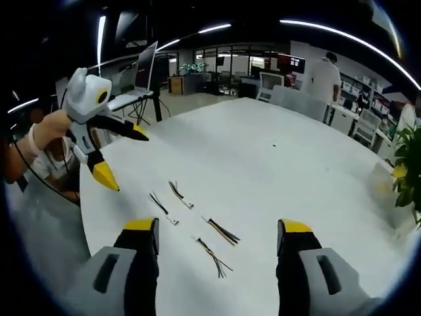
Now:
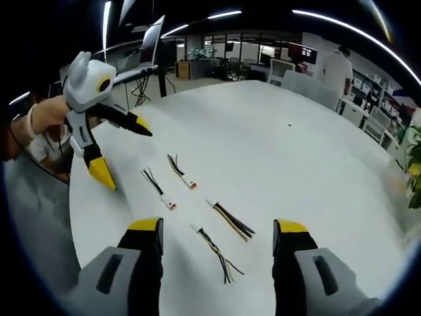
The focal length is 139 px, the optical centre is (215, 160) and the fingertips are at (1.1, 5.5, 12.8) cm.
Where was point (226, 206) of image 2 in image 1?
[218, 221]
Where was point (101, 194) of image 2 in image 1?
[112, 208]
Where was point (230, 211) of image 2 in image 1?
[220, 225]
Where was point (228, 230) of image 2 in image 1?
[220, 239]
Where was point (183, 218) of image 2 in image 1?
[185, 231]
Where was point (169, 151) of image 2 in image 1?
[169, 177]
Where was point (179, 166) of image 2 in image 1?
[179, 191]
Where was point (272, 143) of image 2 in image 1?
[259, 164]
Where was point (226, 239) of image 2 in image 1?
[219, 245]
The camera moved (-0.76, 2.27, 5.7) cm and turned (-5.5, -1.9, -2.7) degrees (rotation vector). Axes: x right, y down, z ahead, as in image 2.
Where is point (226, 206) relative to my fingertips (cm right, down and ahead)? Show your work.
Same point in image 1: (218, 221)
Lens distortion: small
Corrected for the turn = (218, 221) rotated by (5.5, 1.9, 2.7) degrees = (220, 206)
Parallax in x = 220 - 226 = -6 px, too small to triangulate
Depth ~ 19.0 cm
Right of the camera ~ 1.6 cm
Down from the camera ~ 6.6 cm
From the fingertips = (right, down, depth) - fingertips = (1.6, 6.6, 19.0) - (1.1, 5.5, 12.8) = (0.5, 1.1, 6.2) cm
If I closed now, would that point be between the fingertips? no
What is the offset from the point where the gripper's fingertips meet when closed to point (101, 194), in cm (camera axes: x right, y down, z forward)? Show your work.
Same point in image 1: (112, 208)
Lens distortion: too large to triangulate
Depth ~ 18.6 cm
Right of the camera ~ -20.8 cm
Down from the camera ~ 6.3 cm
From the fingertips = (right, down, depth) - fingertips = (-20.8, 6.3, 18.6) - (1.1, 5.5, 12.8) = (-21.9, 0.8, 5.8) cm
If I closed now, would that point be between the fingertips? no
